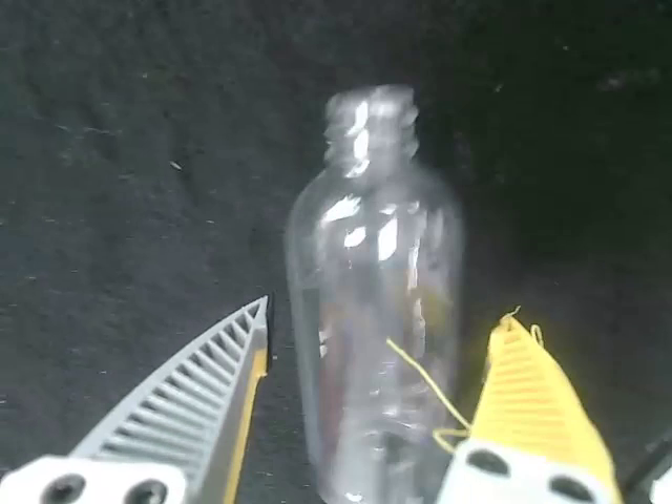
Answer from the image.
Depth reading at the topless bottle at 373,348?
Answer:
~4.5 inches
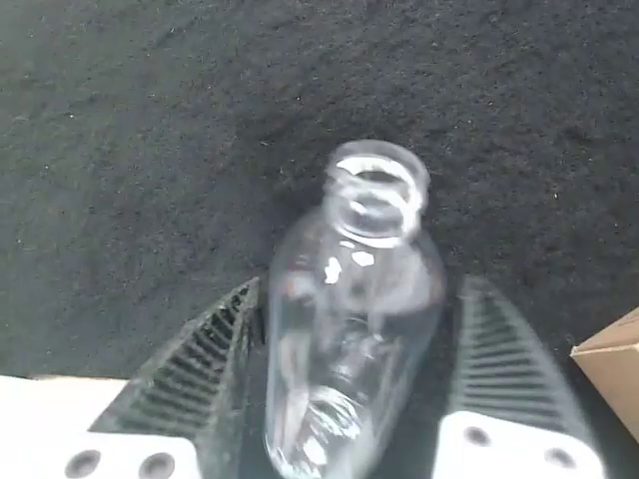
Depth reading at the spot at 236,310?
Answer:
~4.3 inches
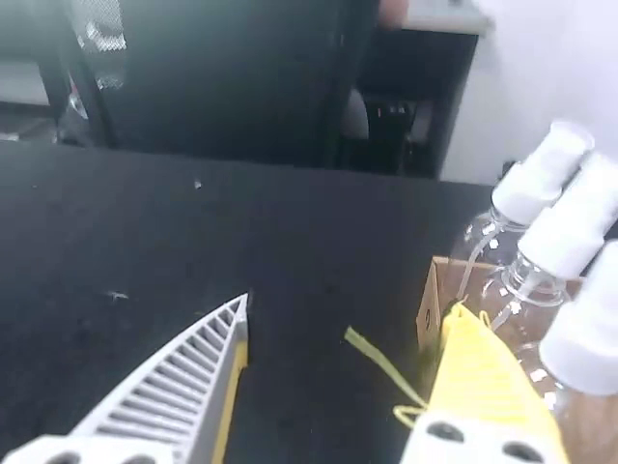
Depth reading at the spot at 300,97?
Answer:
~27.7 inches
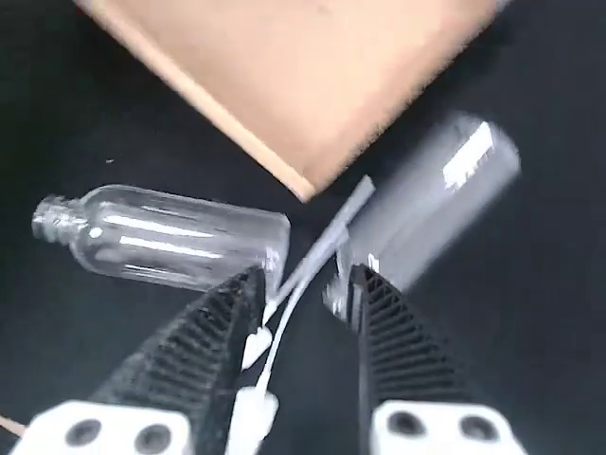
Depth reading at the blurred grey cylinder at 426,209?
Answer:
~7.9 inches
